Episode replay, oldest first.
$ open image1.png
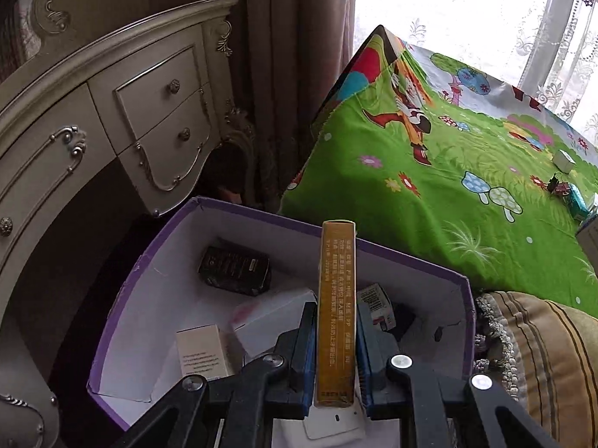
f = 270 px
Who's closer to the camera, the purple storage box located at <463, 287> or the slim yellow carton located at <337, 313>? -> the slim yellow carton
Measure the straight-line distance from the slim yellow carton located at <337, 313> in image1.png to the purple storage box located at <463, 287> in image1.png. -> 17.4 centimeters
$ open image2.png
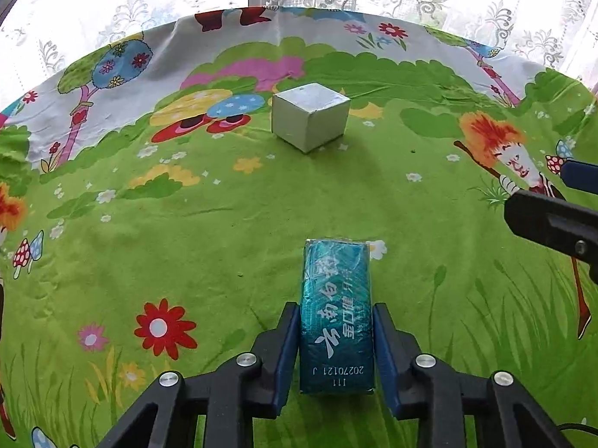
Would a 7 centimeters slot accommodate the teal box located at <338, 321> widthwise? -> yes
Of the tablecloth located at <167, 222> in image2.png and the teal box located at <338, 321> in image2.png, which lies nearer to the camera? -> the teal box
